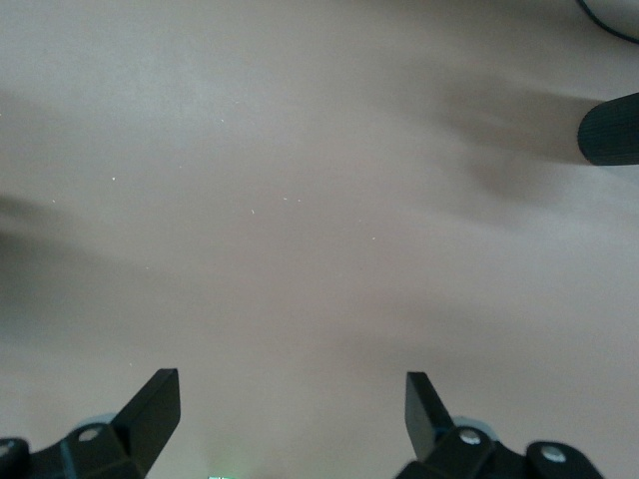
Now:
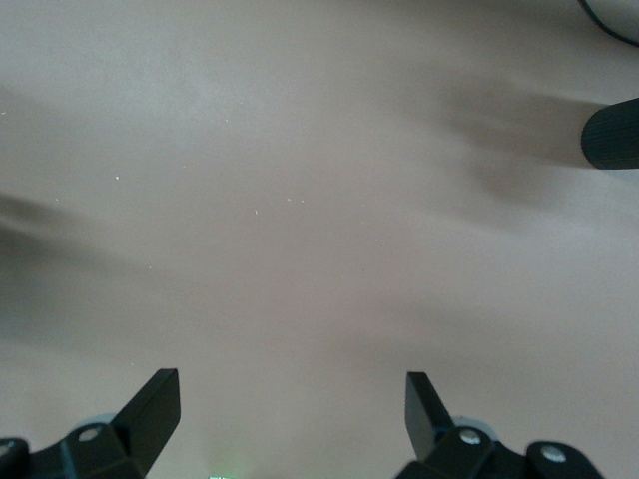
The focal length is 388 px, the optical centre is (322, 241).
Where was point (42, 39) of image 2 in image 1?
[37, 40]
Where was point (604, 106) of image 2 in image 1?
[601, 102]
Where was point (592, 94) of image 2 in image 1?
[589, 90]
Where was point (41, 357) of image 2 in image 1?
[39, 358]
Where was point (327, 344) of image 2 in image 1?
[325, 344]
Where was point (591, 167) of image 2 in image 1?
[588, 163]
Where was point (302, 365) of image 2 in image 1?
[300, 365]
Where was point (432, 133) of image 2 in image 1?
[429, 131]
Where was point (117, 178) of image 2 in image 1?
[113, 178]
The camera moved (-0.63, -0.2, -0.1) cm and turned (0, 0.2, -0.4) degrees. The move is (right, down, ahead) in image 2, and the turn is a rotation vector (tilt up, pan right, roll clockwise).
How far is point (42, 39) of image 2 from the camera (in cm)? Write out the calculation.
Same point in image 1: (37, 40)
Lens distortion: small
Without the rotation = (37, 40) rotated by (0, -0.2, 0.4) degrees = (36, 37)
Disparity in x = 36 - 42 = -6 px, too small to triangulate
Depth by eye: about 56.4 cm
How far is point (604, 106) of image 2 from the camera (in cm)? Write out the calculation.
Same point in image 1: (601, 102)
Lens distortion: small
Without the rotation = (601, 102) rotated by (0, -0.2, 0.4) degrees = (600, 104)
Disparity in x = 600 - 604 = -4 px, too small to triangulate
Depth by eye: about 57.7 cm
